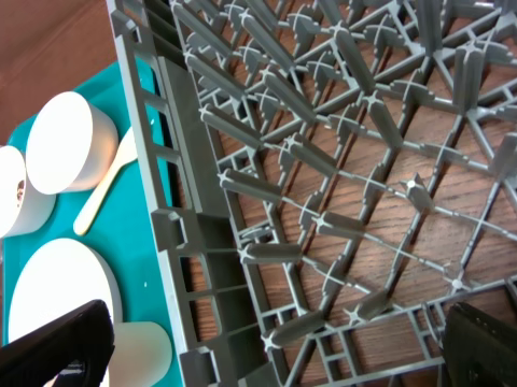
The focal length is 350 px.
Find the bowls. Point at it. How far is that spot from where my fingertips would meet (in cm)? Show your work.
Where the fingertips would meet: pixel (276, 319), depth: about 9.5 cm
Bowls: pixel (71, 140), depth: about 38.8 cm
Ahead = object depth - fingertip depth = 38.8 - 9.5 = 29.3 cm
Right of the fingertips: about -22.9 cm
Down from the fingertips: about -9.2 cm
Straight-line distance = sqrt(ahead^2 + right^2 + down^2) = sqrt(29.3^2 + (-22.9)^2 + (-9.2)^2) = 38.3 cm
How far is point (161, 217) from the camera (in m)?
0.248
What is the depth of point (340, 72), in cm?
28.5
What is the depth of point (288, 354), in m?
0.285
